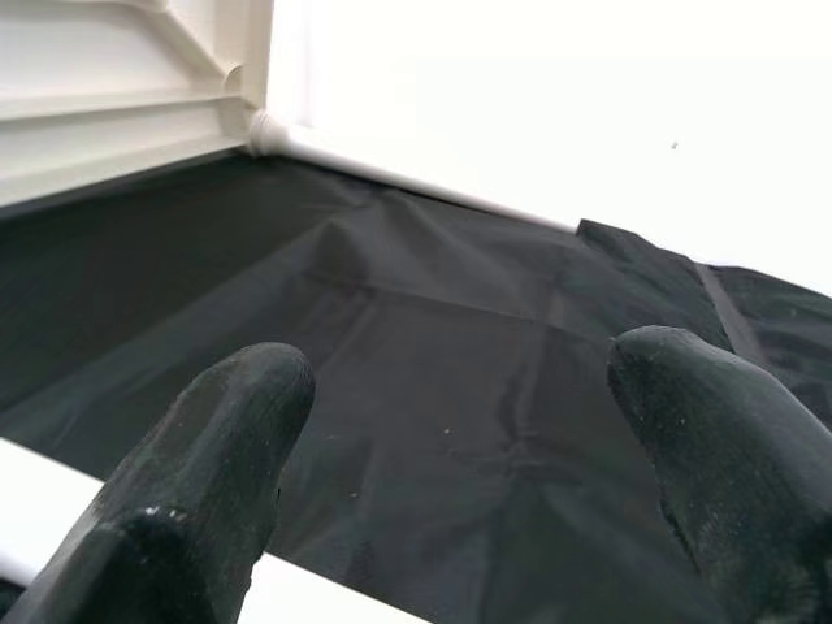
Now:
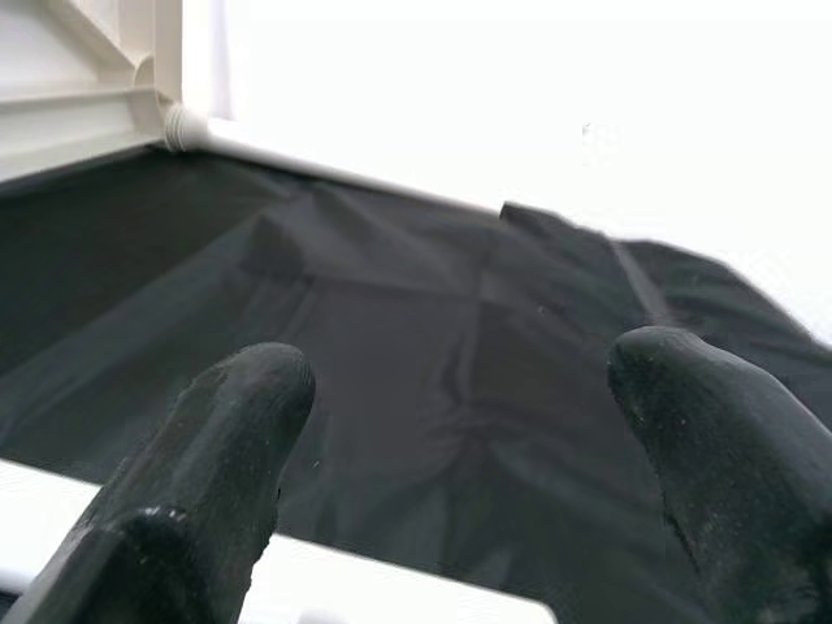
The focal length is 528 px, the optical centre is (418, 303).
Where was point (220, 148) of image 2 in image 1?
[299, 154]
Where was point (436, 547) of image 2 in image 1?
[474, 600]
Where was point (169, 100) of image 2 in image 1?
[254, 107]
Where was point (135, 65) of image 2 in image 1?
[225, 73]
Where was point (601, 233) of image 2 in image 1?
[685, 257]
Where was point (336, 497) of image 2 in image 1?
[373, 532]
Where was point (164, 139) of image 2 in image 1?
[247, 144]
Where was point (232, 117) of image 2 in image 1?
[312, 124]
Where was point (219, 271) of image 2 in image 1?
[283, 278]
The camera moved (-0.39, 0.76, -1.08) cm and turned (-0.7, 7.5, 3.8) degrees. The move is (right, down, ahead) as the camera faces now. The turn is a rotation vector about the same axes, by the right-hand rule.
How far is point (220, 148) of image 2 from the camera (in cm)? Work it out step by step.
Match in image 1: (299, 154)
Lens distortion: small
Corrected for the turn = (299, 154) rotated by (0.7, -7.5, -3.8) degrees = (213, 152)
Shift in x = 213 - 220 = -7 px, too small to triangulate
Estimated depth ≈ 56.8 cm
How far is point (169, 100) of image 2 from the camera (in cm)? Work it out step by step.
Match in image 1: (254, 107)
Lens distortion: small
Corrected for the turn = (254, 107) rotated by (0.7, -7.5, -3.8) degrees = (160, 103)
Shift in x = 160 - 169 = -9 px, too small to triangulate
Estimated depth ≈ 54.6 cm
